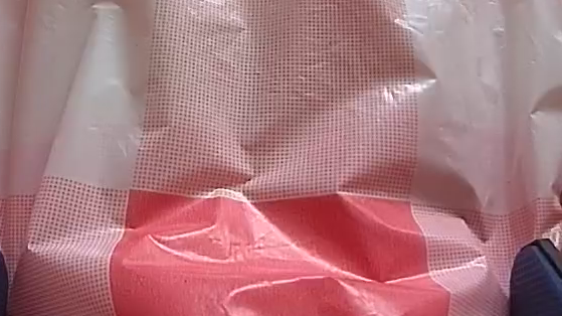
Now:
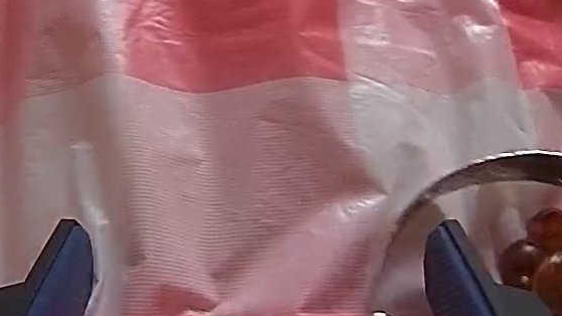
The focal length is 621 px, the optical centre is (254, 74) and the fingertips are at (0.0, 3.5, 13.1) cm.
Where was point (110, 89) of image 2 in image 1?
out of view
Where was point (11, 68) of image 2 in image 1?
out of view
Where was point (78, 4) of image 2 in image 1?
out of view
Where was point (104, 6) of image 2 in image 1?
out of view
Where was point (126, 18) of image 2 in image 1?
out of view
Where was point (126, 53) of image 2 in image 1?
out of view
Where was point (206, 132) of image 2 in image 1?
[248, 1]
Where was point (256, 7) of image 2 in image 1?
out of view
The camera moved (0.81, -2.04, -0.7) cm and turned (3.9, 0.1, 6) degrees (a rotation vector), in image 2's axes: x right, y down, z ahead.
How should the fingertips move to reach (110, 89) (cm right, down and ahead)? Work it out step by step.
Same point in image 1: out of view, so can't triangulate
Depth by eye ≈ 14.6 cm
Right of the camera = (x − centre x) × depth / focal length = (110 − 254) × 14.6 / 621 = -3.4 cm
Down from the camera = (y − centre y) × depth / focal length = (89 − 74) × 14.6 / 621 = 0.4 cm
Offset = (right, down, depth) − fingertips = (-3.4, 0.4, 14.6) − (0.0, 3.5, 13.1) = (-3.4, -3.1, 1.5) cm
Between the fingers? no
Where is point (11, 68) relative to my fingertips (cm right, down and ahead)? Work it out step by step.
Same point in image 1: out of view, so can't triangulate
Depth by eye ≈ 16.4 cm
Right of the camera ≈ -6.8 cm
Down from the camera ≈ -0.2 cm
Offset = (right, down, depth) − fingertips = (-6.8, -0.2, 16.4) − (0.0, 3.5, 13.1) = (-6.8, -3.7, 3.3) cm
Between the fingers? no
